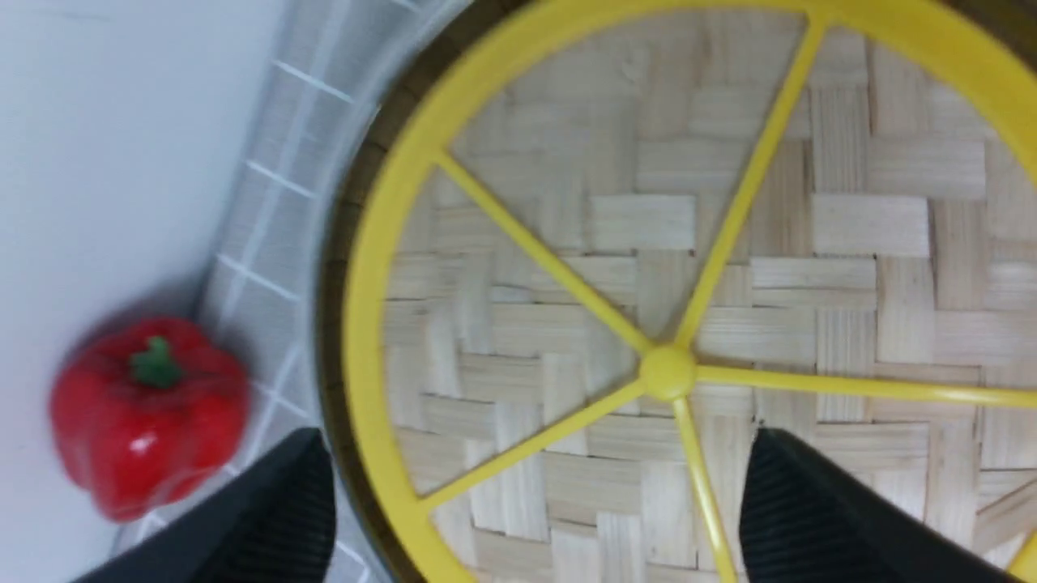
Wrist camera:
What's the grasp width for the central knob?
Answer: The breadth of the central knob is about 15 millimeters.
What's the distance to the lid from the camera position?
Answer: Relative to the camera, the lid sits at a depth of 187 millimeters.
